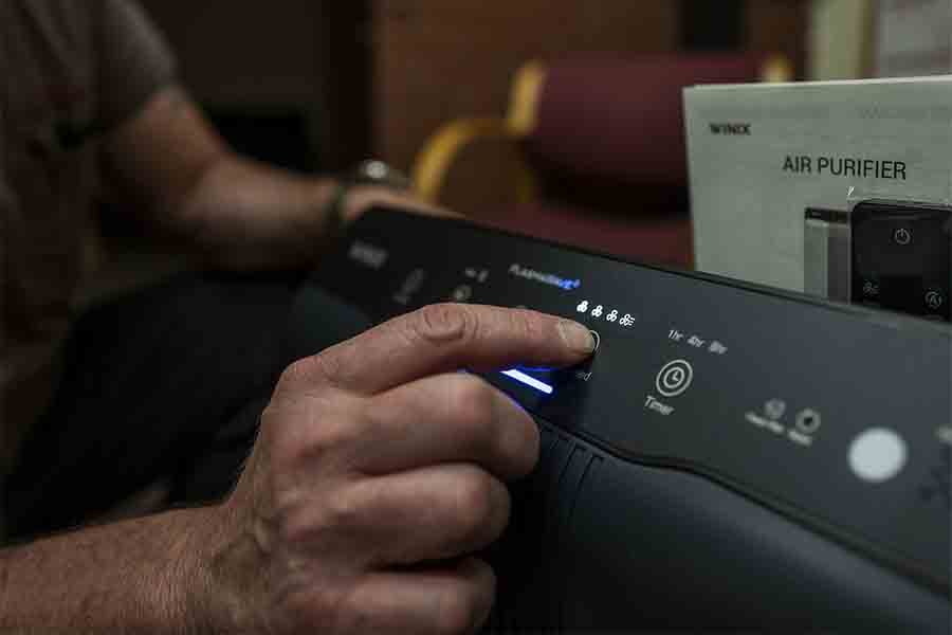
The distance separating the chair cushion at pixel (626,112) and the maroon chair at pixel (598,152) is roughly 10 centimetres.
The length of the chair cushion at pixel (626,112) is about 48 centimetres.
